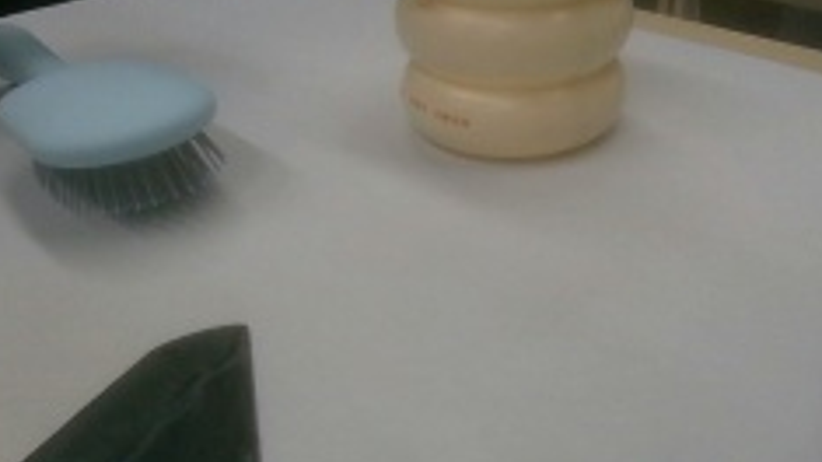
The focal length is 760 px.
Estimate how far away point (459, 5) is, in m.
0.298
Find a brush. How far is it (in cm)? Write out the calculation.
Pixel: (106, 117)
Edges: (73, 204), (112, 62)
Size in the image = sqrt((112 - 73)^2 + (204 - 62)^2) = 147 px
Real size: about 6.2 cm
Depth = focal length * real size / size in the image = 760 * 6.2 / 147 = 32.1 cm
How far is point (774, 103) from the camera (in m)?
0.384
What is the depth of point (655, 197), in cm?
31.2
